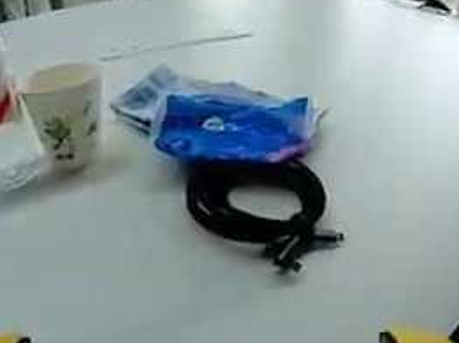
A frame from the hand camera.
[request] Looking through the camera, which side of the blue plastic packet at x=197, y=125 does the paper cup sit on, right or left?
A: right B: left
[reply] B
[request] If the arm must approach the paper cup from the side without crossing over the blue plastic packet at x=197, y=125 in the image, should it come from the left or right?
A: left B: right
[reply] A
